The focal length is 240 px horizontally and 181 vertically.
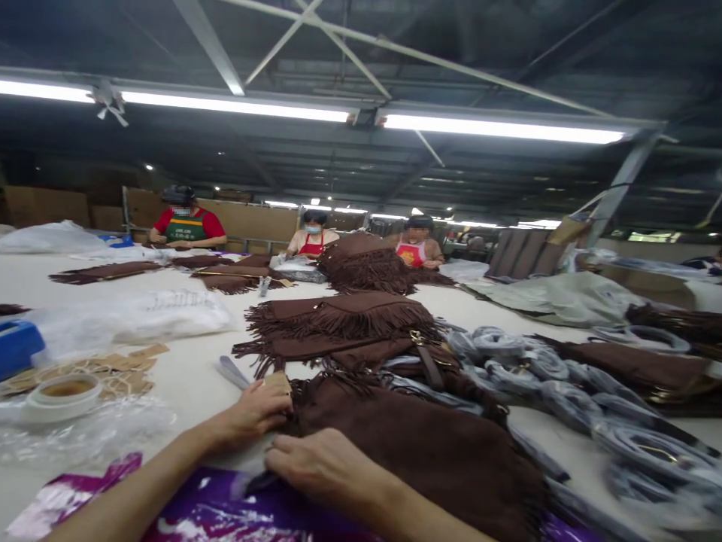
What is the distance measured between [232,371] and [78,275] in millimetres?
951

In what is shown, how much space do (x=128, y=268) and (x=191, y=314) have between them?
0.688 metres

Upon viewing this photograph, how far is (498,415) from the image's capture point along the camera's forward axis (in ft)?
1.475

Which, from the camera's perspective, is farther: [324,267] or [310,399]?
[324,267]

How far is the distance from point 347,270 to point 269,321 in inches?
22.32

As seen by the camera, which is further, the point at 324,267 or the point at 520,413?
the point at 324,267

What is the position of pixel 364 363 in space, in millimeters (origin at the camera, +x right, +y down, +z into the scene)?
(3, 260, 517)

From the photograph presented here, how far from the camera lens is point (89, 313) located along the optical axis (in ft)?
1.411

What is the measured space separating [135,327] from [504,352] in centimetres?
84.1

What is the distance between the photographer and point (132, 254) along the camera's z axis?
111.4 centimetres

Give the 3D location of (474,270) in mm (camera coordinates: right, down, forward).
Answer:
(721, -8, 1752)

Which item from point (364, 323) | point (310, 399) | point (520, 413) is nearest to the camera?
point (310, 399)

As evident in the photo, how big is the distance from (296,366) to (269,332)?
0.492 feet

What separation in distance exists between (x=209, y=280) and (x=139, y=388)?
2.318 ft

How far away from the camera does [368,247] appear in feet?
4.042

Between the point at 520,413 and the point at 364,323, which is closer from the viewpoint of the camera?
the point at 520,413

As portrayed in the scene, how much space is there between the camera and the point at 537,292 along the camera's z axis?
1.324m

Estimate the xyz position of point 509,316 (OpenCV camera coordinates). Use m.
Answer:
(0.567, 0.240, 1.083)

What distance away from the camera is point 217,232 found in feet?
5.941

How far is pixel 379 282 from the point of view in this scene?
113.0 cm

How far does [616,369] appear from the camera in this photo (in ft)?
2.200

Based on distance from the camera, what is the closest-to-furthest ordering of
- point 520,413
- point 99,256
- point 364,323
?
point 520,413
point 364,323
point 99,256

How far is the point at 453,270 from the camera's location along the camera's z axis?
1.712 metres
